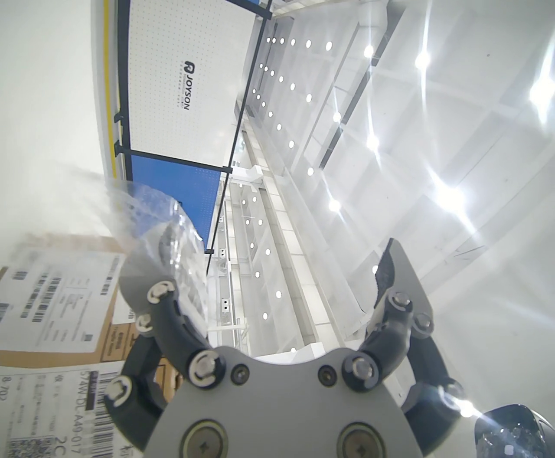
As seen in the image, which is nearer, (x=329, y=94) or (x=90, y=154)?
(x=90, y=154)

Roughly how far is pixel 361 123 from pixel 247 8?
5753mm

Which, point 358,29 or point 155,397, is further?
point 358,29

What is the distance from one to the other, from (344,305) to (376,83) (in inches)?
262.03

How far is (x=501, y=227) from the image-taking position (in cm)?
370.0

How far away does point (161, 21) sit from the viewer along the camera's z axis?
1521mm

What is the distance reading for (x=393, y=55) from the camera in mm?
5446

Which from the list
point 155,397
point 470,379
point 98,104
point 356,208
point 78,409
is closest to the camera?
point 155,397

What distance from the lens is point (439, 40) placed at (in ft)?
14.351

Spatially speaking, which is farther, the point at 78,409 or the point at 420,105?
the point at 420,105

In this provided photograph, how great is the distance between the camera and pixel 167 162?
2.250 metres

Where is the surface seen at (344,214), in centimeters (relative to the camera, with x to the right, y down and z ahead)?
(200.5, -48.1, 677.0)

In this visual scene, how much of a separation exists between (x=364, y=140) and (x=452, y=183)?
287.9 cm

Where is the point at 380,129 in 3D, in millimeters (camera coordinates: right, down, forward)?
(2793, -2870, 5866)

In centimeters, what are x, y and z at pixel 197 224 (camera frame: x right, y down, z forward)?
(-119.1, -6.7, 287.0)

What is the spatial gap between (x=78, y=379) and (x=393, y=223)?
20.171 feet

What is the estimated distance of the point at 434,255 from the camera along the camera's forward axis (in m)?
4.629

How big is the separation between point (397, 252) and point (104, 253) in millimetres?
265

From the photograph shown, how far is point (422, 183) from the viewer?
4896 millimetres

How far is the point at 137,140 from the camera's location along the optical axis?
205.5 centimetres

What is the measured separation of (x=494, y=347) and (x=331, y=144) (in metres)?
7.027

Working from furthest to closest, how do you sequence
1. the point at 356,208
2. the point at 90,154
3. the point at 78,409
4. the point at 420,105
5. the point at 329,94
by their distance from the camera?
the point at 329,94
the point at 356,208
the point at 420,105
the point at 90,154
the point at 78,409

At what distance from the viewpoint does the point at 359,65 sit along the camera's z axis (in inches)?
255.96
